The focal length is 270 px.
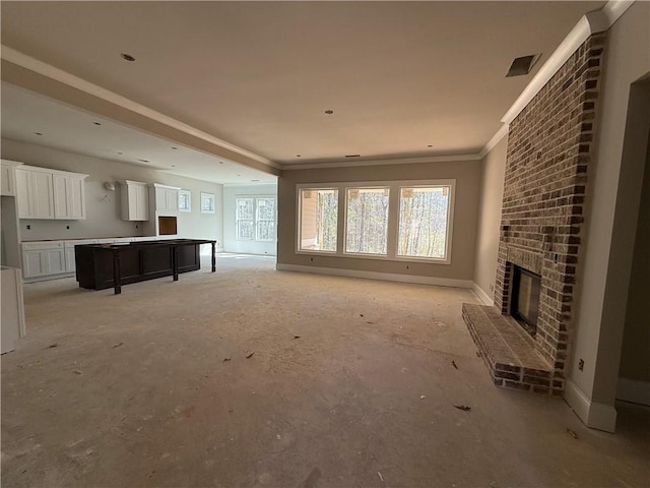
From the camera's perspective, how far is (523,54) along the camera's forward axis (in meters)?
2.36

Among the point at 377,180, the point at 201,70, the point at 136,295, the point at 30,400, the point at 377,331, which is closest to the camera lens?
the point at 30,400

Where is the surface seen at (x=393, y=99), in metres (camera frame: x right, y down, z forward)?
(0.81, -1.71, 3.24)

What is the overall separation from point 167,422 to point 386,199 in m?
5.70

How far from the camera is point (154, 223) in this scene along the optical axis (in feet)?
26.4

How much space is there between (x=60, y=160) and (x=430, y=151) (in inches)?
321

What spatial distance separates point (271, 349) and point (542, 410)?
2.31 meters

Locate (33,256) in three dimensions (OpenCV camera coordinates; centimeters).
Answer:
(-582, 25, 547)

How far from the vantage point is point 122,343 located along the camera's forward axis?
9.55 feet

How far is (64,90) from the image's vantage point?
2.91m

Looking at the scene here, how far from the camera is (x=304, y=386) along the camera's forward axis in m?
2.22

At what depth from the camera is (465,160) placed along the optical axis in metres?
5.72

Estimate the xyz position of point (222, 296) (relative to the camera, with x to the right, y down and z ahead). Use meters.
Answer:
(-1.78, 0.91, 4.79)

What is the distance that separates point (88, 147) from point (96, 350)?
5251 mm

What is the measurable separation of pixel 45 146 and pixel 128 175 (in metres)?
1.84

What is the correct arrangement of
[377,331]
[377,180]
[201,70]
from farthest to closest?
1. [377,180]
2. [377,331]
3. [201,70]

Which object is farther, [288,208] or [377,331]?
[288,208]

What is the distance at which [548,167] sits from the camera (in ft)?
8.18

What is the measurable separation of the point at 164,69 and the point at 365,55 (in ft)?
6.49

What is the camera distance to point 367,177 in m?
6.54

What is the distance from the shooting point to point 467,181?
573 cm

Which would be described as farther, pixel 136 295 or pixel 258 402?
pixel 136 295

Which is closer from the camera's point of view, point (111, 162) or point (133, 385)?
point (133, 385)
